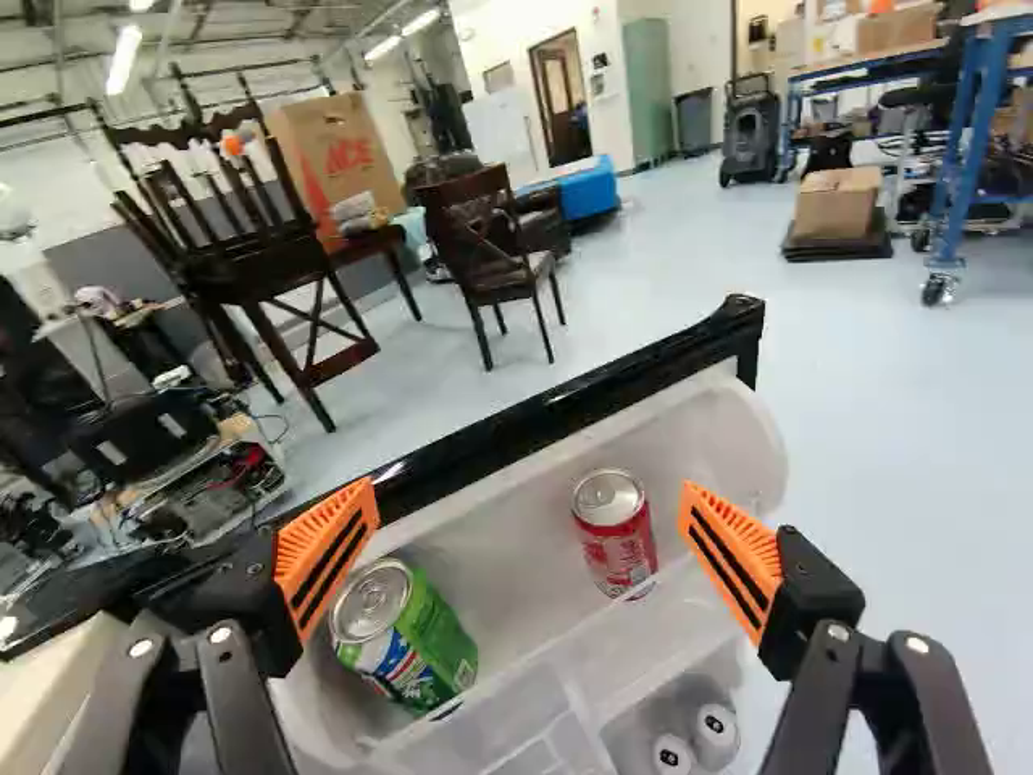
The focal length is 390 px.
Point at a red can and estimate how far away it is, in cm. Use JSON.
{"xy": [618, 541], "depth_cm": 26.9}
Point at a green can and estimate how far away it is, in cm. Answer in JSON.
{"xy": [423, 646], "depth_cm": 23.8}
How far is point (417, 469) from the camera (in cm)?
24.9
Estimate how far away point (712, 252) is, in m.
2.66
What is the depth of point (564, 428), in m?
0.28
